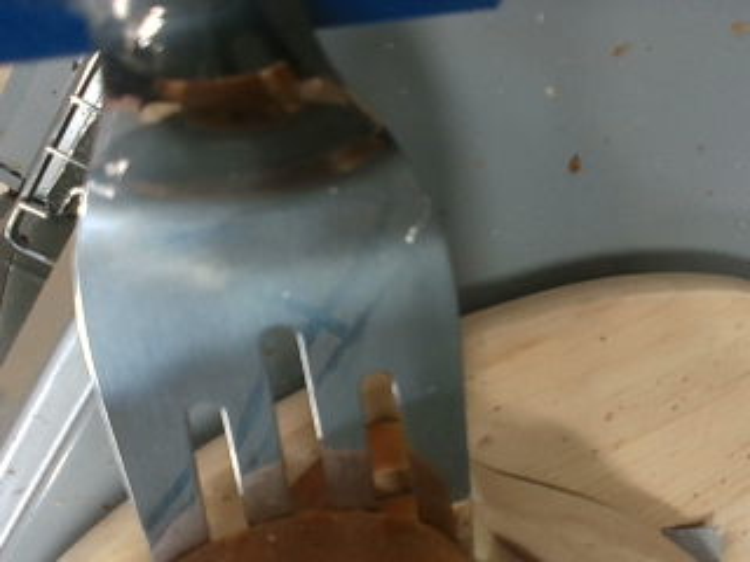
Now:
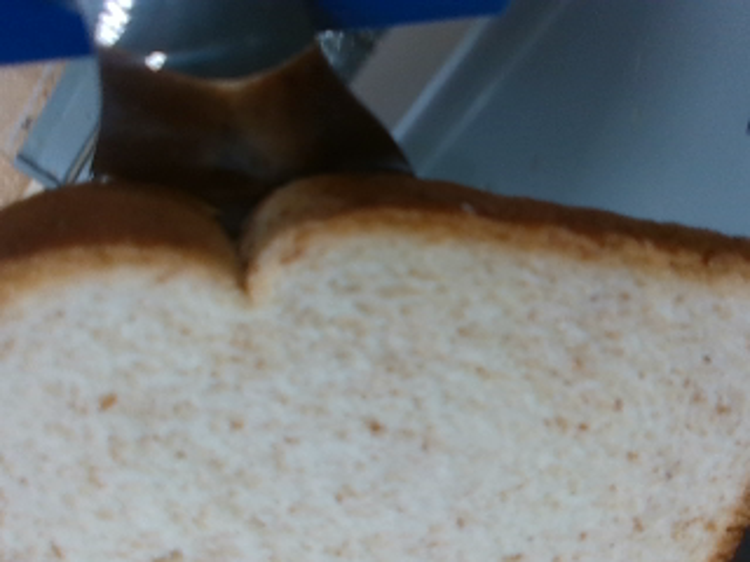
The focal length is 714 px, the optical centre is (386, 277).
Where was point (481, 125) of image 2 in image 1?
out of view
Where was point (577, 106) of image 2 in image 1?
out of view
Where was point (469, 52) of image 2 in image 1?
out of view
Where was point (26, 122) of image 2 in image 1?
out of view
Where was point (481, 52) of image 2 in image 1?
out of view
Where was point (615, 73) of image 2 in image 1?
out of view
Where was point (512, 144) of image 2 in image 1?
out of view
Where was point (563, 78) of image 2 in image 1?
out of view
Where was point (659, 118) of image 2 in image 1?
out of view
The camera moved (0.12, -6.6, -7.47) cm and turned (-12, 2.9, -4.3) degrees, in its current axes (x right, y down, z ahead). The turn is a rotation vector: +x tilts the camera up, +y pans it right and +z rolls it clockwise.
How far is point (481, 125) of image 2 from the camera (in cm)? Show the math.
In image 1: out of view, so can't triangulate
Estimated depth ≈ 15.6 cm
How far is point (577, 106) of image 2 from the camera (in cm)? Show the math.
In image 1: out of view, so can't triangulate
Estimated depth ≈ 15.7 cm
